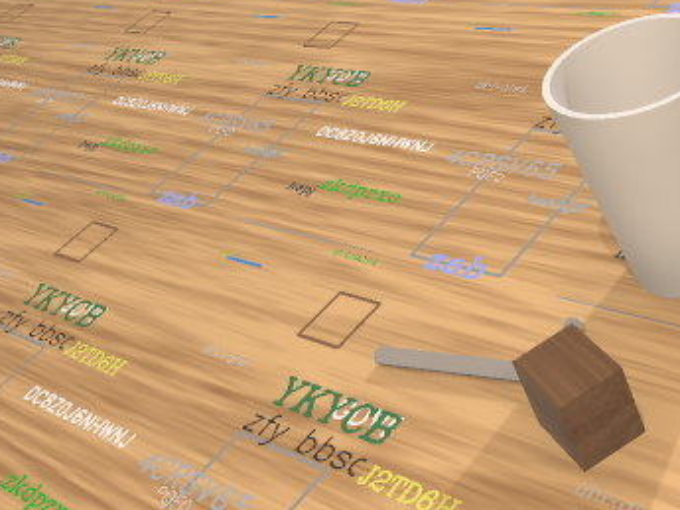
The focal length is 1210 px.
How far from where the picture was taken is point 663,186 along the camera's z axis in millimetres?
436

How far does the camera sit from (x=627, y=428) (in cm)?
42.6

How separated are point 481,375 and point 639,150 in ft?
0.377

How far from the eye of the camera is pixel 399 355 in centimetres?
50.9

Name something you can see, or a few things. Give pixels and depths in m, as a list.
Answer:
- block [580,396]: 0.411 m
- cup [659,148]: 0.424 m

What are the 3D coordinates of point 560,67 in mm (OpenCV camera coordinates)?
(86, -73, 464)

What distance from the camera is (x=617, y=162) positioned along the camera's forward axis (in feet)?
1.421

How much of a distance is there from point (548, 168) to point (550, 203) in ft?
0.100

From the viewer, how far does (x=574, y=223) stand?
1.784ft

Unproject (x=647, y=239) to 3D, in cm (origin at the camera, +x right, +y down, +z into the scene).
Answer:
(11.8, -0.6, 45.8)

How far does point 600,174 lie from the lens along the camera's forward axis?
0.445m

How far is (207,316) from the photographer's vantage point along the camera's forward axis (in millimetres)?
606

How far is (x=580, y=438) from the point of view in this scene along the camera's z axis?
1.376ft
